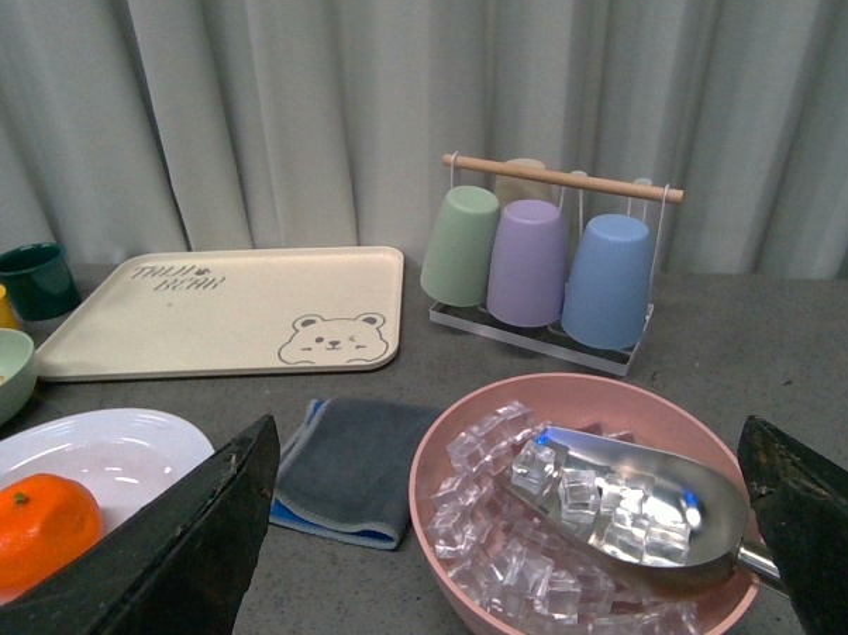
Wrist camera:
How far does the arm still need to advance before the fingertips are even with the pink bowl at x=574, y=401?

244 millimeters

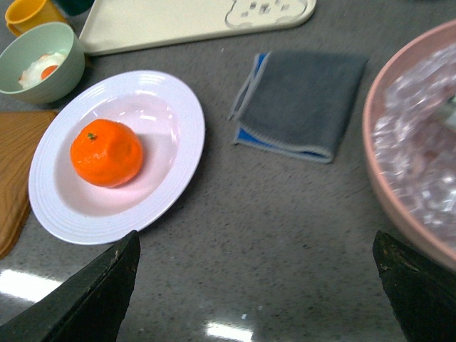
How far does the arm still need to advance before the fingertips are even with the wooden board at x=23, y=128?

313 millimeters

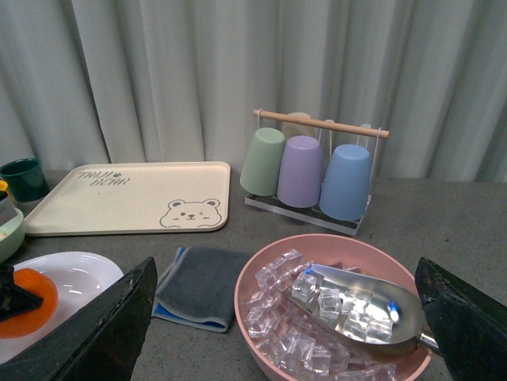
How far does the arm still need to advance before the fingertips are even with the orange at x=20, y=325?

155 millimeters

